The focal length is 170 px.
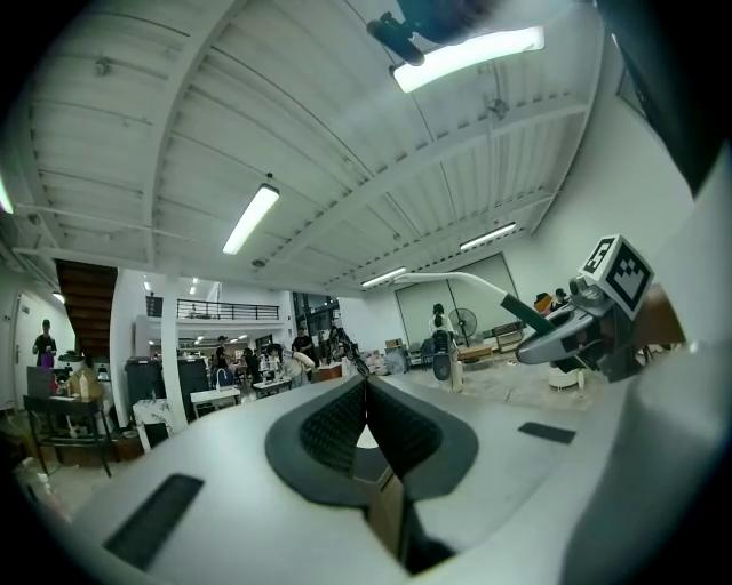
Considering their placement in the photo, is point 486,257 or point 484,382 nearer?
point 484,382

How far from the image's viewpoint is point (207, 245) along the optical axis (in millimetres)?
1919

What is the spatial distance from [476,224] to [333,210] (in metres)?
2.561

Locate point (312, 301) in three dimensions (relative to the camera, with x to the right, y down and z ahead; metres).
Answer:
(-1.817, 0.296, 5.682)

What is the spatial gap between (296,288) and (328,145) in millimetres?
3096

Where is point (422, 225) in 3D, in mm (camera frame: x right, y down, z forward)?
(966, -1155, 2795)

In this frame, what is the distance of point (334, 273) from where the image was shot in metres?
4.100

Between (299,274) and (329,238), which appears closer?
(329,238)

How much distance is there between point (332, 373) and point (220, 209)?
3.547 meters

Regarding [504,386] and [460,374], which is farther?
[460,374]

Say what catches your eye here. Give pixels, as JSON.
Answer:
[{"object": "squeegee", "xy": [463, 278]}]

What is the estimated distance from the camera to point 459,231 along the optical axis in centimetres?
293.2

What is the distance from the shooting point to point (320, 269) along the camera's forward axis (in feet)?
12.016

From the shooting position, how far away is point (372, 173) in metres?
1.614

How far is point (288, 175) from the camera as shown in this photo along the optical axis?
1406mm

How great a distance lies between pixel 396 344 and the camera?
16.103 ft

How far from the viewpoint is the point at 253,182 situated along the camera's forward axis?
1.343m

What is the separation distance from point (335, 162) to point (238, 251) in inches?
79.99
